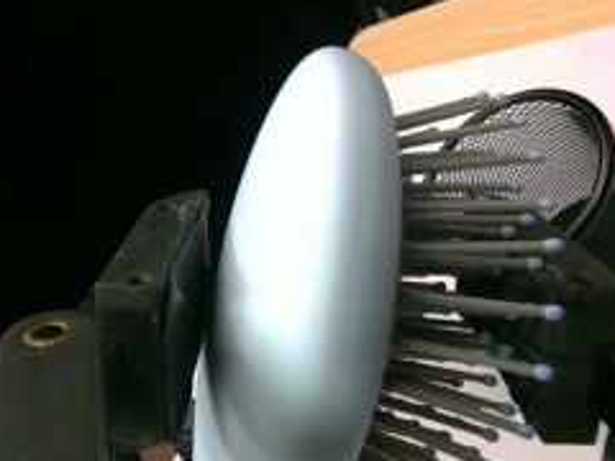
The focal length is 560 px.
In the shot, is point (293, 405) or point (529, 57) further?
point (529, 57)

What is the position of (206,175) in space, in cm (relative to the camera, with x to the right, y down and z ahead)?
(-23.8, -13.0, 129.8)

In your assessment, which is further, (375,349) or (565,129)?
(565,129)

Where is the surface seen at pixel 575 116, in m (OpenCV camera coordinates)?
(0.110, -0.047, 0.231)

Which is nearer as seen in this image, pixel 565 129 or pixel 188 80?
pixel 565 129

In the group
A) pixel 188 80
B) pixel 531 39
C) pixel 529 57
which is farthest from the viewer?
pixel 188 80

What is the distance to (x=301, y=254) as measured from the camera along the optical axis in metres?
0.072

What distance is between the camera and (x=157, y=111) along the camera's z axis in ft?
3.959

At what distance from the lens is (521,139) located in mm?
267

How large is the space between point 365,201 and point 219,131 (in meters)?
1.276

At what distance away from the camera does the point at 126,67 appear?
1.151m

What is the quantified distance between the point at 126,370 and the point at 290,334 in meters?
0.022

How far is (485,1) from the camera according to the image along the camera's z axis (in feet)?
1.610

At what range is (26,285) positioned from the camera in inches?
42.76

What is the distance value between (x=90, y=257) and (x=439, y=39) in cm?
89.3

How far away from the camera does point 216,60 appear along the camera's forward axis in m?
1.286

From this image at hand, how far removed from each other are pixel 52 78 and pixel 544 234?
1.150 metres

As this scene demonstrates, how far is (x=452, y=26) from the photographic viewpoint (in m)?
0.511

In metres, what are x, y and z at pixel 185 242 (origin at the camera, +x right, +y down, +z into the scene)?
(-0.019, 0.002, 0.086)

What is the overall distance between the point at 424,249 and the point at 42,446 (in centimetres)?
5.8

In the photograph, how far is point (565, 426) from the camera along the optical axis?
0.079 m

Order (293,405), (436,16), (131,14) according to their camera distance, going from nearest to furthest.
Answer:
(293,405), (436,16), (131,14)
